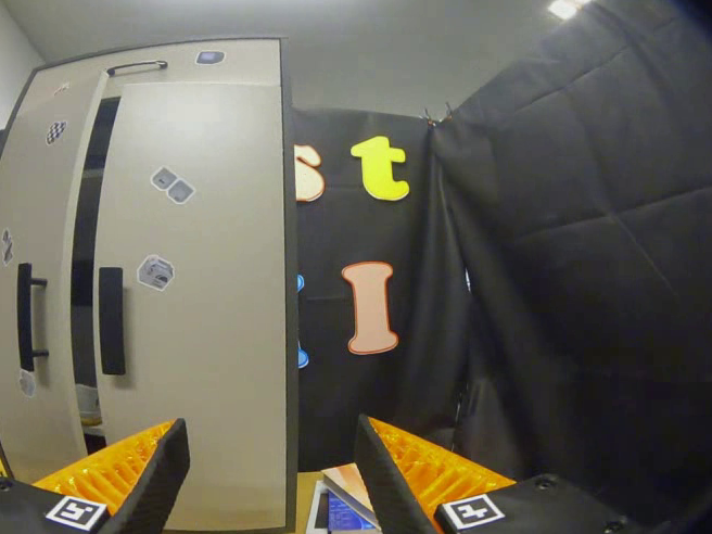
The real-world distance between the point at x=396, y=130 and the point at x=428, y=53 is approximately 49.2 cm.
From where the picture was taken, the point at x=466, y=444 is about 101.1 cm away.
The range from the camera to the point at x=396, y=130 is 122.4 cm.
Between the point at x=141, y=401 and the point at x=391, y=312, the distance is 84.6 cm.
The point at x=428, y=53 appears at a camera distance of 121.4 cm.
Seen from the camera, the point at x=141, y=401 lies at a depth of 33.1 cm.
